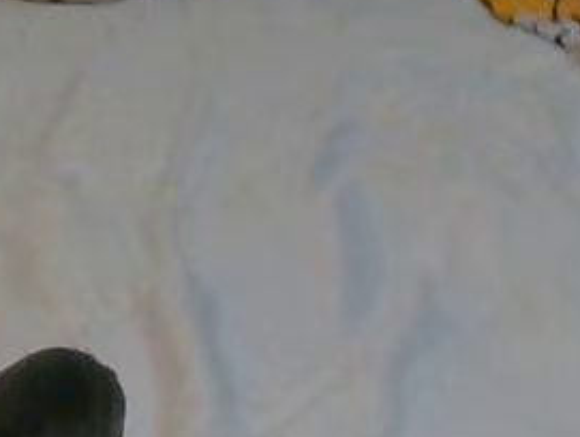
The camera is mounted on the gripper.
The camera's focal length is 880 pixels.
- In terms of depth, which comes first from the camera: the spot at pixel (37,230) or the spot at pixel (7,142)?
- the spot at pixel (37,230)
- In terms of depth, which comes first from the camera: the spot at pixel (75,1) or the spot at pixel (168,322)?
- the spot at pixel (168,322)
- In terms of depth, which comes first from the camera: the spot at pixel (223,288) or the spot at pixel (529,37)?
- the spot at pixel (223,288)
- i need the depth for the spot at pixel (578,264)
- 47.0 centimetres
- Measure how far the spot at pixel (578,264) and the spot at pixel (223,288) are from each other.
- 19.2 centimetres
